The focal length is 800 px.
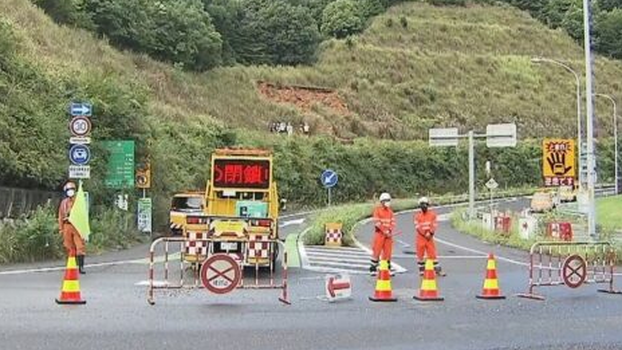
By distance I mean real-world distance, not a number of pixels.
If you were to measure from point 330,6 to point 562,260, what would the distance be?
673 centimetres

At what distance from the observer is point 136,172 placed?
29461mm

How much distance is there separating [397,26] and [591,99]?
1355cm

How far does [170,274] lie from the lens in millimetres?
15143

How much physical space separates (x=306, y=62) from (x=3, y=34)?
38.0m

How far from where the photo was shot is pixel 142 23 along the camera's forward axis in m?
61.8

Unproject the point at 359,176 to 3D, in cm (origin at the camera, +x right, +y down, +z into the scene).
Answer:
(358, 10, 5830)

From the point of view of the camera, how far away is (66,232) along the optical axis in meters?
14.3

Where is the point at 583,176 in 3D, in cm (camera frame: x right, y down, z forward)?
(277, 1, 803)

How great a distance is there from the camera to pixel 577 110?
8.60 metres

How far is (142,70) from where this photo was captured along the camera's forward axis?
58.2m

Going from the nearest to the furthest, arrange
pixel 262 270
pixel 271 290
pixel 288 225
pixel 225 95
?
pixel 271 290 < pixel 262 270 < pixel 288 225 < pixel 225 95

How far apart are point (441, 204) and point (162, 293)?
43627mm

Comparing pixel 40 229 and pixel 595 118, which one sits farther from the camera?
pixel 40 229

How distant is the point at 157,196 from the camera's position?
31.7m

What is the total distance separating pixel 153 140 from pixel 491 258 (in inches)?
869

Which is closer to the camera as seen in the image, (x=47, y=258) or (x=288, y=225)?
(x=47, y=258)

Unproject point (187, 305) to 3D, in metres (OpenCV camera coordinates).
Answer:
(-1.62, 1.70, 10.51)

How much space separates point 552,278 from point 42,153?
50.0 ft

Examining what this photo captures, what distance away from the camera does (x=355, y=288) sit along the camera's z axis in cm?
1354

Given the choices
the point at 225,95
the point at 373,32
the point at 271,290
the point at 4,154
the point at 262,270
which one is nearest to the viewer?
the point at 271,290

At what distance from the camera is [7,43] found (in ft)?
79.3

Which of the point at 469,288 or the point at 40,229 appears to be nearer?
the point at 469,288
